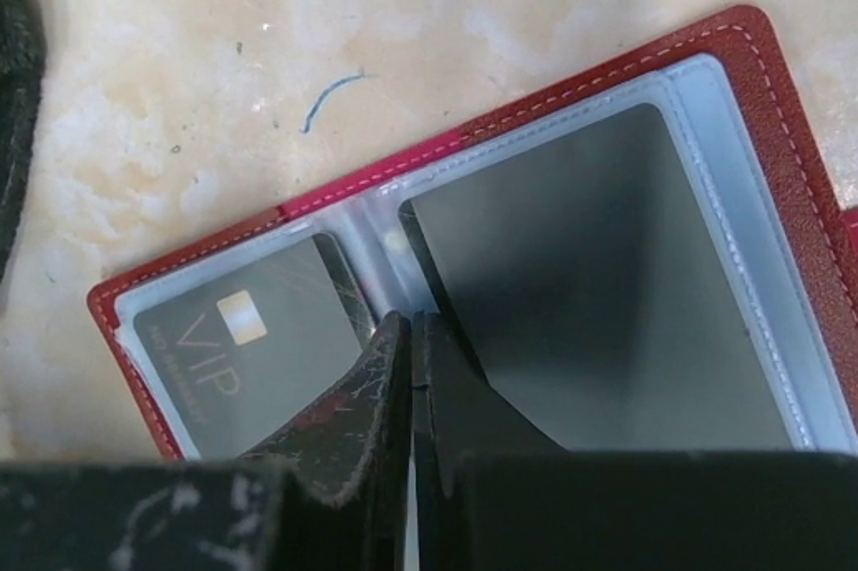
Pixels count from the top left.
The distance separating the black VIP credit card near (252, 341) from the fingertips is 0.037 meters.
The distance separating the card holder near (623, 237) from the fingertips is 0.047 meters.
